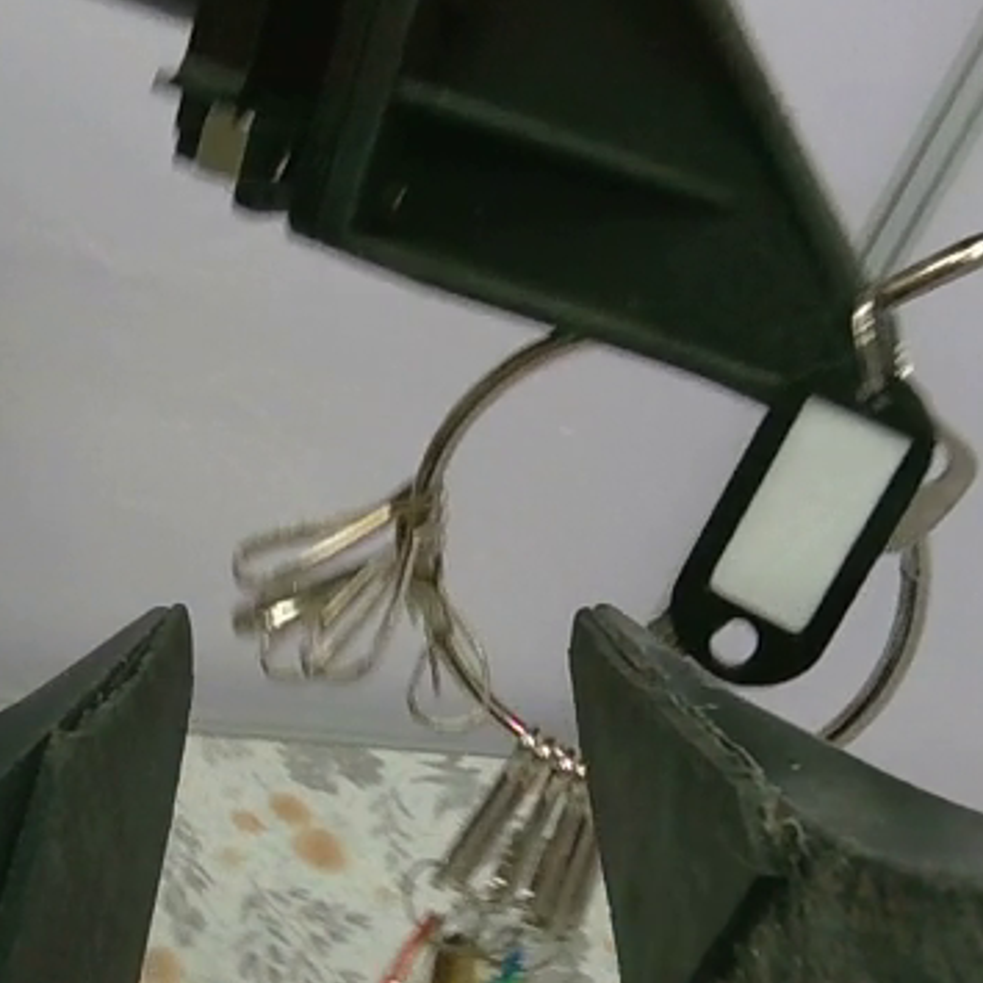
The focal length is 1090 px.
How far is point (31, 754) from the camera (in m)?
0.093
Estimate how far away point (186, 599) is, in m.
0.831
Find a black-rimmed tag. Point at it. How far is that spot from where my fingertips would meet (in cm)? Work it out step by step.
Where the fingertips would meet: pixel (384, 630), depth ≈ 14.9 cm
Black-rimmed tag: pixel (818, 494), depth ≈ 14.6 cm
Ahead = object depth - fingertip depth = 14.6 - 14.9 = -0.3 cm
Right of the fingertips ≈ 5.9 cm
Down from the fingertips ≈ -1.9 cm
Straight-line distance = sqrt(ahead^2 + right^2 + down^2) = sqrt((-0.3)^2 + 5.9^2 + (-1.9)^2) = 6.2 cm
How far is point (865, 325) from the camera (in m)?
0.146
